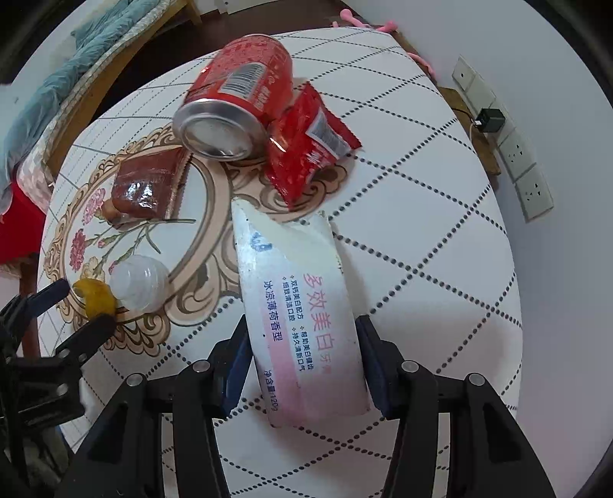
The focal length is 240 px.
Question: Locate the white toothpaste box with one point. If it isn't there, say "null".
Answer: (302, 307)

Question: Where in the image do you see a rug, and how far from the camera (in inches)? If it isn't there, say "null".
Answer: null

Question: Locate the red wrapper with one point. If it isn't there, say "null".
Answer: (310, 149)

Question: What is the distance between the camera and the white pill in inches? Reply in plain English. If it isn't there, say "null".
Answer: null

